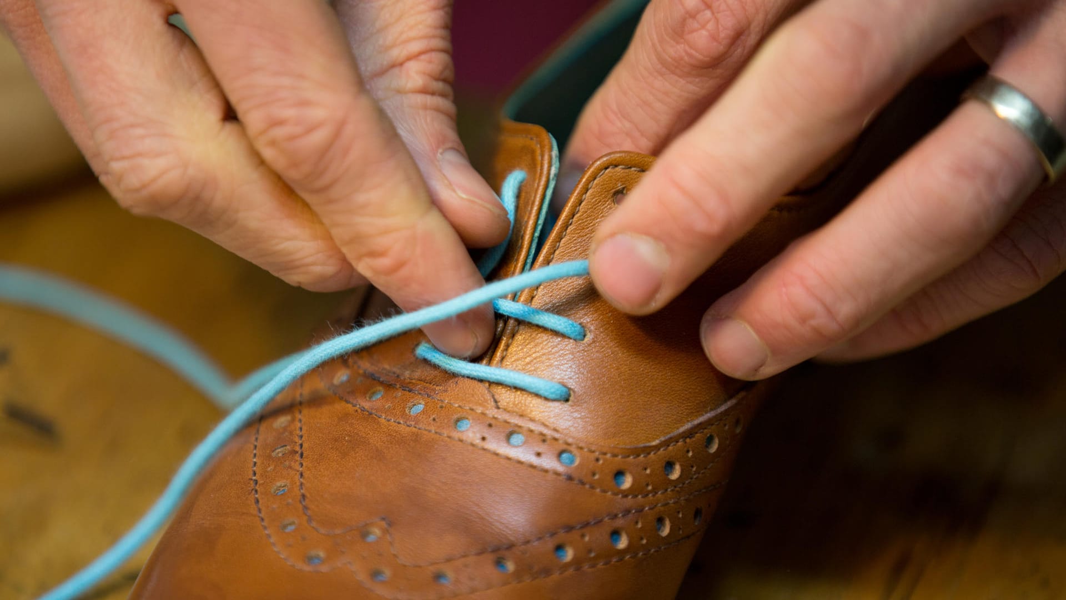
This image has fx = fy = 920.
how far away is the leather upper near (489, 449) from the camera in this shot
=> About 15.7 cm
